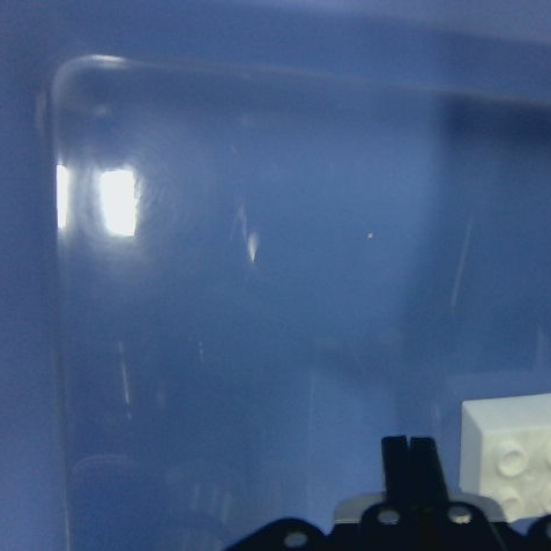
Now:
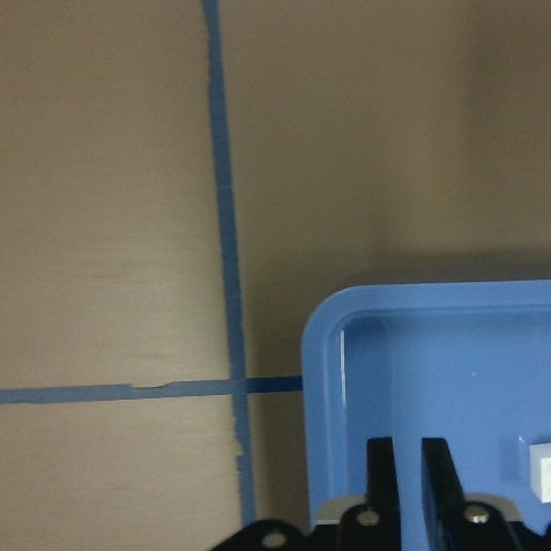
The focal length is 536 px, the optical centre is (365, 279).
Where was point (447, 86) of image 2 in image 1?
out of view
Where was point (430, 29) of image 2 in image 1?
out of view
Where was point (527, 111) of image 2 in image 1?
out of view
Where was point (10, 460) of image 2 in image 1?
out of view
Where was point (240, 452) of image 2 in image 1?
out of view
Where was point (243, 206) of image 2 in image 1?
out of view
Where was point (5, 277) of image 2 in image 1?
out of view
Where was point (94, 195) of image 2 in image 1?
out of view
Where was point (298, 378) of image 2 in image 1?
out of view
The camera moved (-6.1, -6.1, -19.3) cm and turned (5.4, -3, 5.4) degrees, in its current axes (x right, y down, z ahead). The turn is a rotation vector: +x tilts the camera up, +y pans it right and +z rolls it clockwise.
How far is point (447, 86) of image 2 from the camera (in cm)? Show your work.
Match in image 1: out of view, so can't triangulate
Depth ≈ 31.8 cm
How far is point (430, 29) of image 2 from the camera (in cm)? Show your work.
Match in image 1: out of view, so can't triangulate
Depth ≈ 31.2 cm
